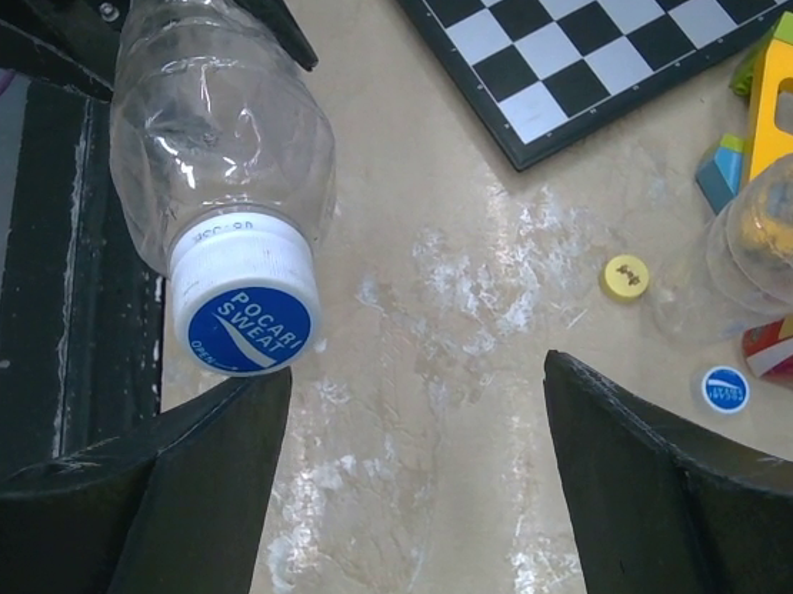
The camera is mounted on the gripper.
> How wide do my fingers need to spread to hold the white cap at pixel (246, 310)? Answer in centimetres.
About 2.8 cm, judging by the image.
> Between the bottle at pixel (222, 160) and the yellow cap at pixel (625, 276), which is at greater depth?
The yellow cap is further away.
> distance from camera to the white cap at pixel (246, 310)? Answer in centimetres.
It's about 11.0 cm away.
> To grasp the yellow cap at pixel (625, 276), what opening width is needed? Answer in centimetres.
Around 3.1 cm across.
